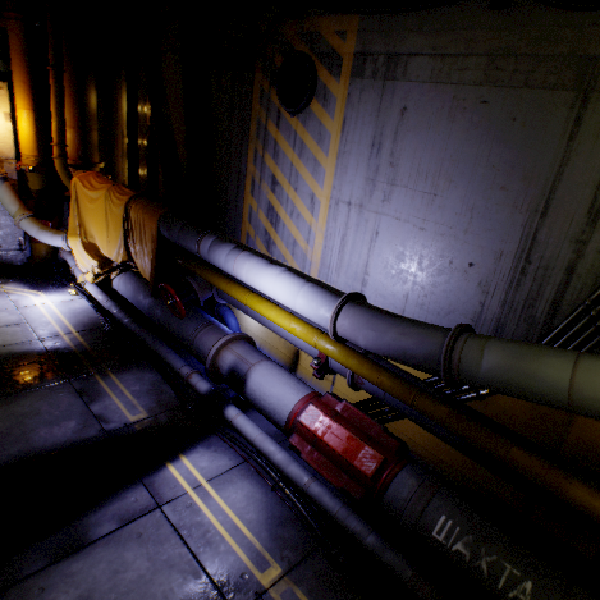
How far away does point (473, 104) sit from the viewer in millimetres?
4341

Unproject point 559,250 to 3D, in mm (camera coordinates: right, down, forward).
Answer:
(2629, -502, 3935)

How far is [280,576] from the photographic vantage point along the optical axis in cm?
411

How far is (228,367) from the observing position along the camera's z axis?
6513 millimetres

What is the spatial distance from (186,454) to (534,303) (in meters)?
4.64

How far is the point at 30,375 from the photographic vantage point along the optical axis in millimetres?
6659

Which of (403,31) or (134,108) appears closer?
(403,31)

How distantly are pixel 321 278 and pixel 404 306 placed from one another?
1560 millimetres

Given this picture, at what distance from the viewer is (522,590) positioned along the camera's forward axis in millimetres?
3531

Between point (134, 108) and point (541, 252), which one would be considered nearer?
point (541, 252)

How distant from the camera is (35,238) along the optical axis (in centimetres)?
1053

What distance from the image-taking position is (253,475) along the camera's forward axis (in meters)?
5.29

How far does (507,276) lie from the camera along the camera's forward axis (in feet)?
14.3

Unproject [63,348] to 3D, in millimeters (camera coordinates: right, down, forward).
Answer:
(-4070, 852, 7467)

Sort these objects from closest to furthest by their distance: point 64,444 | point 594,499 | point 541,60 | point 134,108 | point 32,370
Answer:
point 594,499, point 541,60, point 64,444, point 32,370, point 134,108

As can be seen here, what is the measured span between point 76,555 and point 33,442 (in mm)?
1872

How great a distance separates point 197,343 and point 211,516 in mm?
3049

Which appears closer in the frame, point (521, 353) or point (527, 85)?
point (521, 353)

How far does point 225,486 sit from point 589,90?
5.71 meters

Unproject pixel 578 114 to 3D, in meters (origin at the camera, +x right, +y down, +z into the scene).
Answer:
(2.62, -1.74, 3.65)

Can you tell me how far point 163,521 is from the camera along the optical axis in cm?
456

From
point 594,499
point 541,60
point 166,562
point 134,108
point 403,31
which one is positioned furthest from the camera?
point 134,108

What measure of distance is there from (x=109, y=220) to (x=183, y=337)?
3.35 metres
